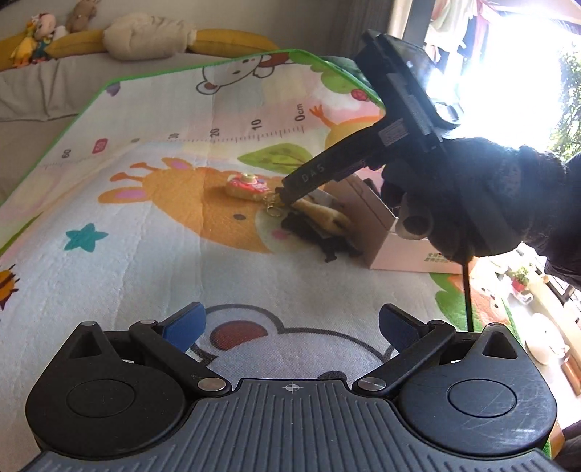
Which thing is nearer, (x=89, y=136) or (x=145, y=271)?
(x=145, y=271)

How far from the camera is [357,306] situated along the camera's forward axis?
24.7 centimetres

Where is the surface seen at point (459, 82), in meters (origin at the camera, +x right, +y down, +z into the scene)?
(1.702, -1.595, 2.027)

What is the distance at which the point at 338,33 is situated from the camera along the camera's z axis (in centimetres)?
101.6

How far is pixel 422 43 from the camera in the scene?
93.2 centimetres

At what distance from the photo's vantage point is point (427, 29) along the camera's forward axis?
886 mm

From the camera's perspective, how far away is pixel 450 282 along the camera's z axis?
1.056 ft

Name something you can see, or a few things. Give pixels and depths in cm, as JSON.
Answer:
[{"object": "black glove", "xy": [472, 203], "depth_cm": 16.0}]

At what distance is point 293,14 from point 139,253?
1.383 metres

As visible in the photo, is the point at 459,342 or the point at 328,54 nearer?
the point at 459,342

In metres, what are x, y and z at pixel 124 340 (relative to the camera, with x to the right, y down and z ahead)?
(-0.061, 0.037, 0.081)

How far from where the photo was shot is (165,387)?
2.20 inches

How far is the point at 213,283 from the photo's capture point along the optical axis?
0.735ft

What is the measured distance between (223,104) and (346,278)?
1.813ft

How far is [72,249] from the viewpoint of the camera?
18.7 centimetres

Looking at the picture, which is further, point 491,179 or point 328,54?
point 328,54

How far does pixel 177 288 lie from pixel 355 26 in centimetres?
118.4

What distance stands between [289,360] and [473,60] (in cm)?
236.0
